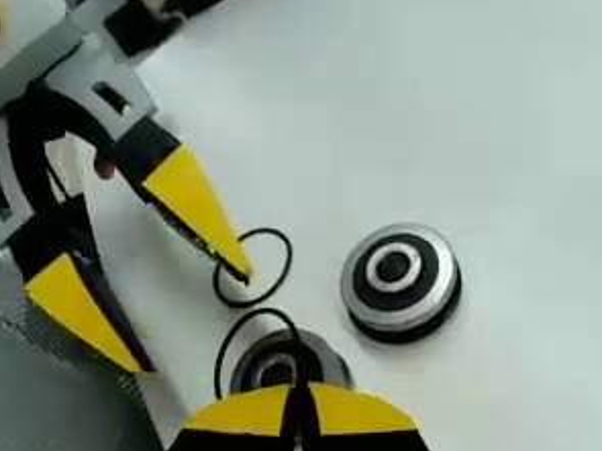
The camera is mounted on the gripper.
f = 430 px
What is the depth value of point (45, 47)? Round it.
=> 14 centimetres
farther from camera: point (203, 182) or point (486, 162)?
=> point (486, 162)
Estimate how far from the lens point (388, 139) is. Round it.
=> 22 centimetres
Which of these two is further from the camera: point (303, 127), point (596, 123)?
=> point (303, 127)
